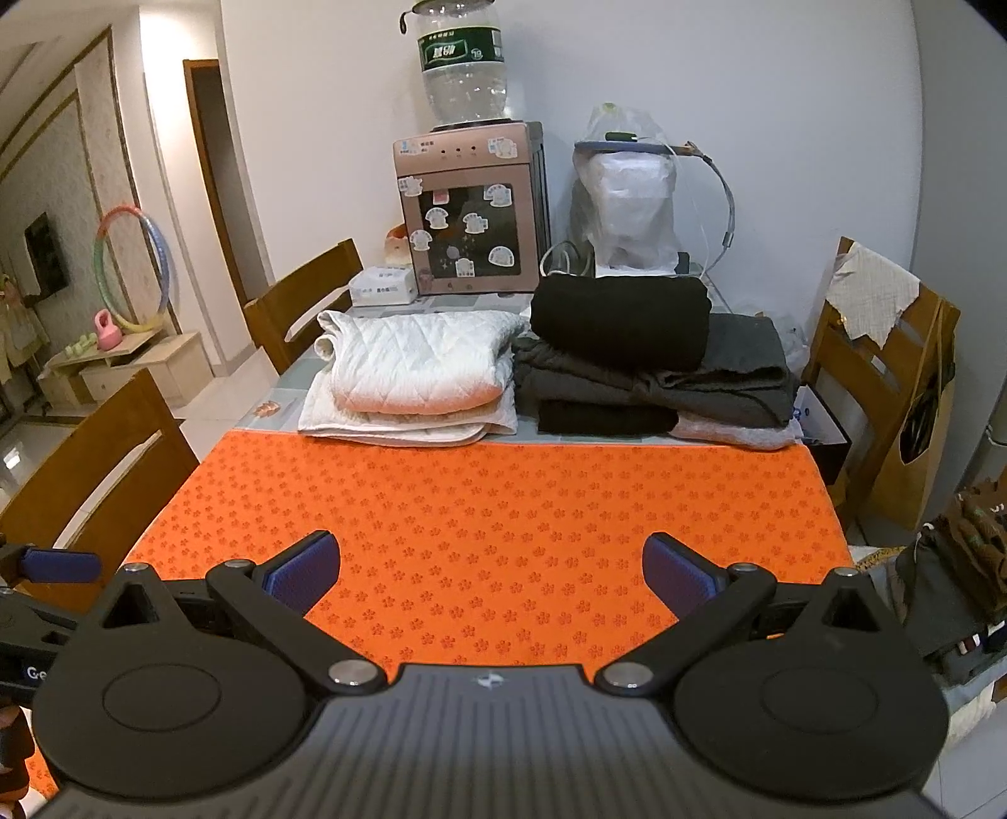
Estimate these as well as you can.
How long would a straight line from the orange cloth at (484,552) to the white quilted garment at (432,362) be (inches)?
8.9 inches
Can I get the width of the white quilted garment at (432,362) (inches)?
8.6 inches
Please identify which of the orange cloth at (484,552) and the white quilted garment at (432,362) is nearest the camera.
the orange cloth
